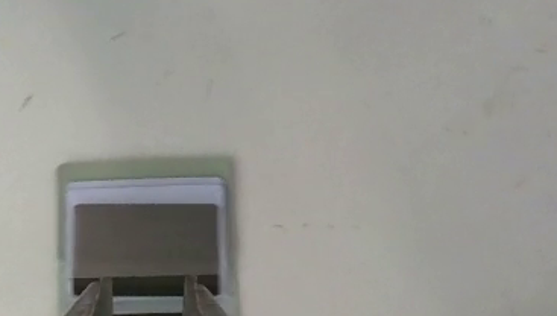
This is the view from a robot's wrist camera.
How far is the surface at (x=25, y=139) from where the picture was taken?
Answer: The estimated depth of the surface at (x=25, y=139) from the camera is 383 mm.
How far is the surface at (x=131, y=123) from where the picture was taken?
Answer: The estimated depth of the surface at (x=131, y=123) from the camera is 397 mm.
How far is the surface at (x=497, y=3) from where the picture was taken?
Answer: The estimated depth of the surface at (x=497, y=3) from the camera is 460 mm.
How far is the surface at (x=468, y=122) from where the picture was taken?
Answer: The estimated depth of the surface at (x=468, y=122) from the camera is 434 mm.
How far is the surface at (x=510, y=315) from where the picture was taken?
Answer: The estimated depth of the surface at (x=510, y=315) from the camera is 406 mm.
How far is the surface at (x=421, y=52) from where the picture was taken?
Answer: The estimated depth of the surface at (x=421, y=52) from the camera is 442 mm.
